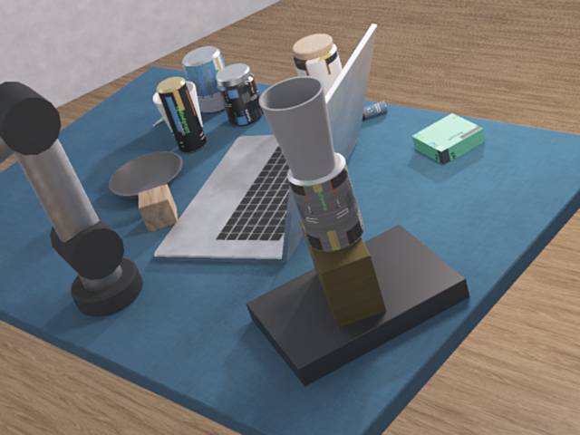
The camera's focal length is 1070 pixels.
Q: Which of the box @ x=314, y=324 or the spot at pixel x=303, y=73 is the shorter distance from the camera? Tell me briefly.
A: The closer one is the box @ x=314, y=324.
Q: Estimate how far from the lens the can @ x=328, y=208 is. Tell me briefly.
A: About 1.31 metres from the camera.
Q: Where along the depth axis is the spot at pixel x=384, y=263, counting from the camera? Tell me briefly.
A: About 1.46 metres.
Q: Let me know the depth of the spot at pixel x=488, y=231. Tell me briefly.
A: Looks like 1.51 metres.
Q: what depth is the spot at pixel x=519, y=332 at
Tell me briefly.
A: Close to 2.64 metres.
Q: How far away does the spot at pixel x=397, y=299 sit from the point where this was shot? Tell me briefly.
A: Maybe 1.39 metres.
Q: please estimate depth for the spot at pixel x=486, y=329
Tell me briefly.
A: I'd say 2.68 metres.
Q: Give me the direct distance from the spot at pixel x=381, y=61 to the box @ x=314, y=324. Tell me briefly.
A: 2.80 metres or so.
